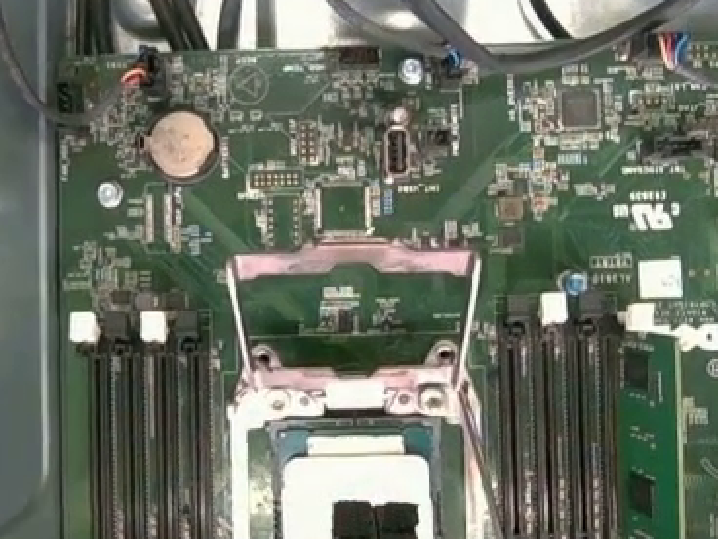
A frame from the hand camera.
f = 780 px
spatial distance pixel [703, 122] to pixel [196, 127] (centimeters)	15.5
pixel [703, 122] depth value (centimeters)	23.8
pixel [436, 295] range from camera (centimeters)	23.8
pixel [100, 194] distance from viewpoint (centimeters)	23.5
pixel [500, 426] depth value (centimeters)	23.7
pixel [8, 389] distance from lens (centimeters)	20.7
